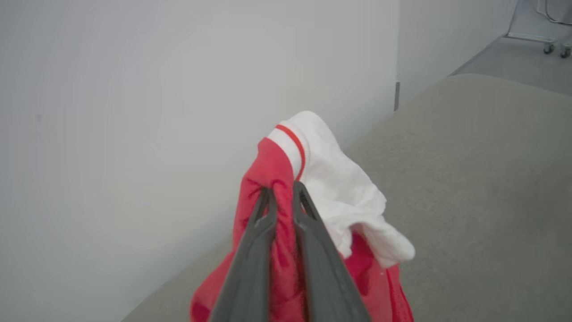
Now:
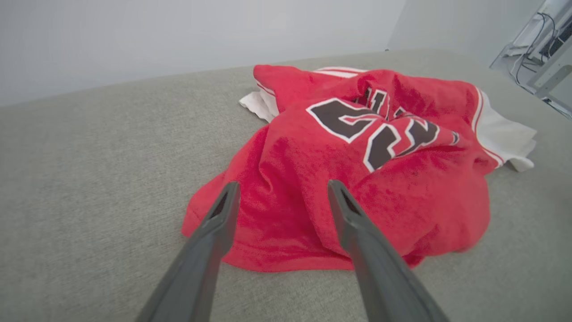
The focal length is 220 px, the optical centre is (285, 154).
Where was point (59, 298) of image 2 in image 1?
out of view
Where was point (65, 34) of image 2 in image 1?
[180, 218]
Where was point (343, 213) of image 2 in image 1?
on the gripper
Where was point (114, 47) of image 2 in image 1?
[211, 209]
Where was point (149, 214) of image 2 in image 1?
out of view
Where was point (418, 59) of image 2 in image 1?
[451, 129]
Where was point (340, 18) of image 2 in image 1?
[362, 98]
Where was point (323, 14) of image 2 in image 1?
[347, 105]
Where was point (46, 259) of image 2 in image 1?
out of view
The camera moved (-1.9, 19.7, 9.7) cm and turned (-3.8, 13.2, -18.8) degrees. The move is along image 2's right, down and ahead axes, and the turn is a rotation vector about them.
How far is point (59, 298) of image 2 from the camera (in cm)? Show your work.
Same point in image 1: out of view, so can't triangulate
Depth by eye ≈ 13.6 cm
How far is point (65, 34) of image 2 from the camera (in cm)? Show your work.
Same point in image 1: (180, 218)
Lens distortion: too large to triangulate
Depth by eye ≈ 31.7 cm
